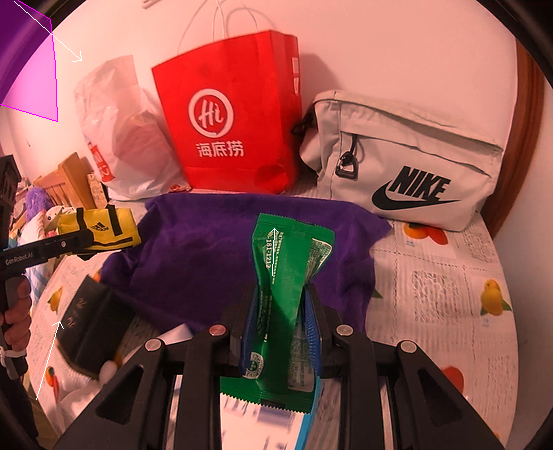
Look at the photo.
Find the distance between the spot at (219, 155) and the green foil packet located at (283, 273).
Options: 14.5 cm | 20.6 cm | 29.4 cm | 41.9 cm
29.4 cm
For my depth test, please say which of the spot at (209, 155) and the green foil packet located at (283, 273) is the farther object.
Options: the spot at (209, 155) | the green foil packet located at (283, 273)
the spot at (209, 155)
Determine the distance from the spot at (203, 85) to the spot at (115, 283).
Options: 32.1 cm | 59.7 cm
32.1 cm
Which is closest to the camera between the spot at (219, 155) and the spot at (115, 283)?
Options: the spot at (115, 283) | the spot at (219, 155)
the spot at (115, 283)
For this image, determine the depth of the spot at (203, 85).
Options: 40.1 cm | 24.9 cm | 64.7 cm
24.9 cm
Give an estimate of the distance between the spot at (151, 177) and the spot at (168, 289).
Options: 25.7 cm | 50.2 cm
25.7 cm
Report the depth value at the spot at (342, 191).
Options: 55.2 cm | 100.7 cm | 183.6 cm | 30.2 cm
30.2 cm
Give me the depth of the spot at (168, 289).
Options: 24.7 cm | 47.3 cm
24.7 cm
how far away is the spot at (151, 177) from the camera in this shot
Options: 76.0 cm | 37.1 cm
37.1 cm
